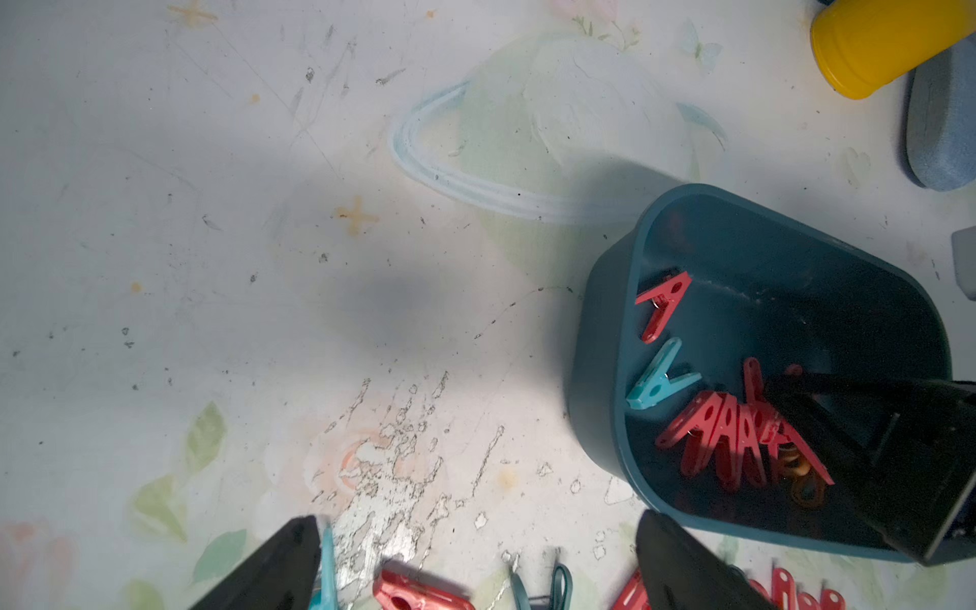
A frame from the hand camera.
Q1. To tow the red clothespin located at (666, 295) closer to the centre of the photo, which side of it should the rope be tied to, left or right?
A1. Left

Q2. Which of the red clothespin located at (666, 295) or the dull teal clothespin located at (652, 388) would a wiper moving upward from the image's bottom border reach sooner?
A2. The dull teal clothespin

